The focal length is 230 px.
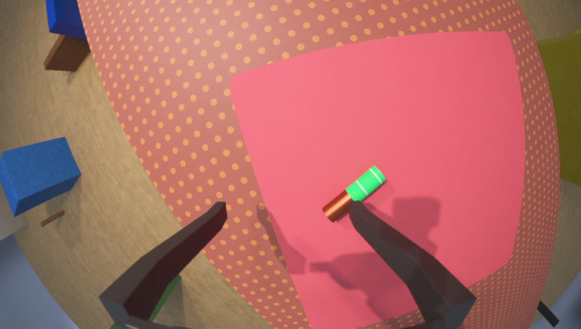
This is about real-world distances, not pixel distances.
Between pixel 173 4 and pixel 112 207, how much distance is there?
1549 mm

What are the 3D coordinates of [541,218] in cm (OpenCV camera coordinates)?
(44.2, 9.5, 22.1)

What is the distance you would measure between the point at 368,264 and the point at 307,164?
141 millimetres

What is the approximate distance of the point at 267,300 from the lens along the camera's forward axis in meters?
0.26

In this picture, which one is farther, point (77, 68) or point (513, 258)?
point (77, 68)

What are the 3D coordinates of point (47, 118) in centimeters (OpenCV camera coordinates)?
(-195.0, -36.6, 107.7)

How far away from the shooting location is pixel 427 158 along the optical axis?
21.0cm

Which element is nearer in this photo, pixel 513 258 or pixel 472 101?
pixel 472 101

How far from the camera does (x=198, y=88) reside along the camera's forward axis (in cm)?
20.4

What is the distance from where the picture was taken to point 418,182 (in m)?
0.22

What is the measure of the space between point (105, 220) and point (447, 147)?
184.7 cm

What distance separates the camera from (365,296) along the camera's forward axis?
254mm

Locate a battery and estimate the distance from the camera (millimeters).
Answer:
(353, 193), 203 millimeters

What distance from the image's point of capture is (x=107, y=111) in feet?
3.45

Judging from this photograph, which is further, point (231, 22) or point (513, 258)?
point (513, 258)

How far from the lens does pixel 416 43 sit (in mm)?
183

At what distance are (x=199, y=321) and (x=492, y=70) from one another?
2.04m

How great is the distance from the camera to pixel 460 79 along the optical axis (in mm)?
187
